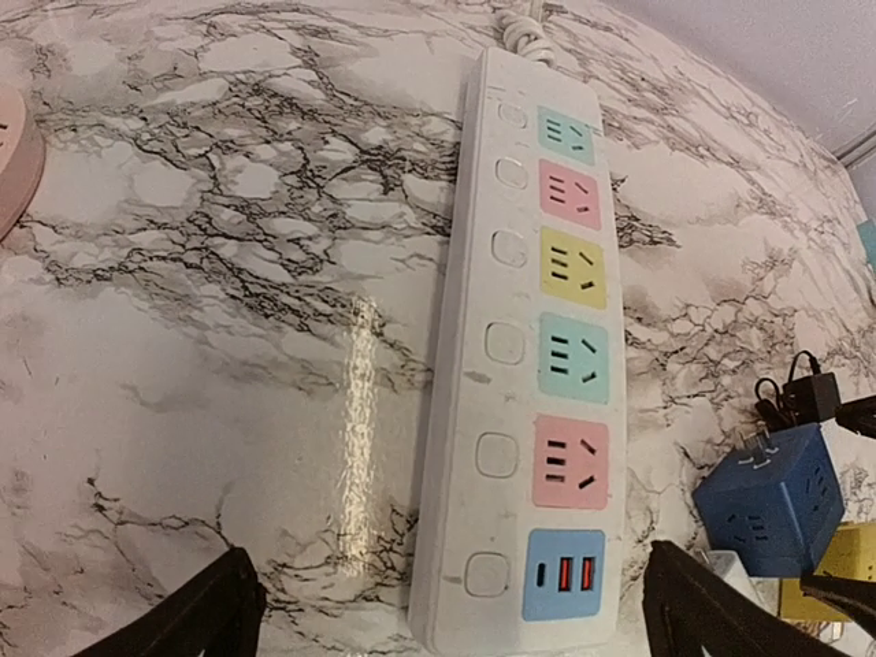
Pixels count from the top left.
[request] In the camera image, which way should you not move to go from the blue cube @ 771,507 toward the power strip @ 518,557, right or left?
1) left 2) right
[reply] 2
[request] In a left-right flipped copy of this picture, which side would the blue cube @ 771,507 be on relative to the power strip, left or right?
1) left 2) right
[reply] 1
